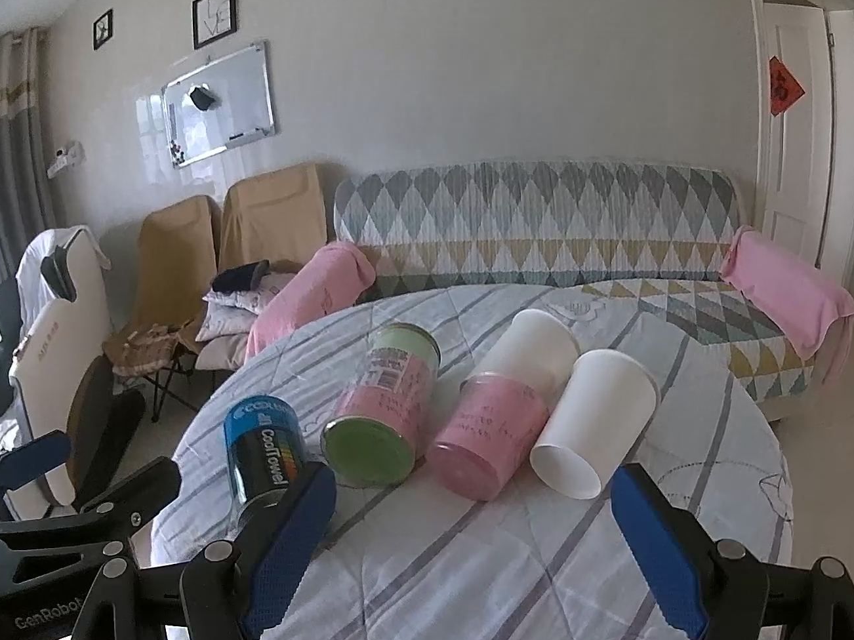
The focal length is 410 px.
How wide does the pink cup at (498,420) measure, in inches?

About 2.1 in, judging by the image.

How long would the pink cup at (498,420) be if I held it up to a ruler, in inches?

Estimated 3.4 in.

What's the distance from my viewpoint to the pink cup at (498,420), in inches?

About 9.9 in.

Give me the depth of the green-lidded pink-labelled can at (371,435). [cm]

It's roughly 25.0 cm from the lens.

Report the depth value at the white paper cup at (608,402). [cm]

24.8 cm, roughly.

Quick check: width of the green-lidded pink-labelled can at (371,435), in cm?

6.1 cm, roughly.

